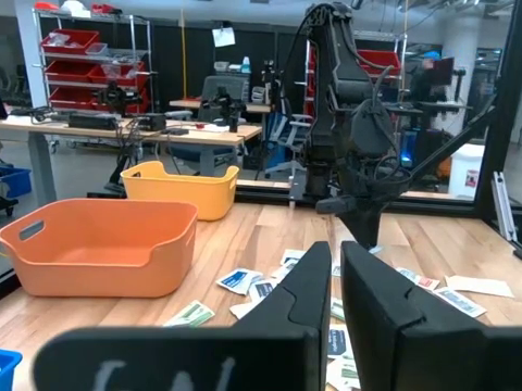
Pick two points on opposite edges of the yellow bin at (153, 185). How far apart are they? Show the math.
Actual size ≈ 19.2 cm
Edge pixels: (125, 186), (234, 194)
Apparent size = sqrt((234 - 125)^2 + (194 - 186)^2) = 109 px
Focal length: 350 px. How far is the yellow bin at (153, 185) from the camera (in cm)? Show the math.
Distance = focal length * actual size / apparent size = 350 * 19.2 / 109 = 61.7 cm
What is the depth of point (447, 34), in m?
4.242
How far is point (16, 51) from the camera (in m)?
4.204
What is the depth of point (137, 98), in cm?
263.4
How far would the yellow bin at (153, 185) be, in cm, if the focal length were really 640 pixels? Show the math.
Distance = focal length * actual size / apparent size = 640 * 19.2 / 109 = 112.7 cm
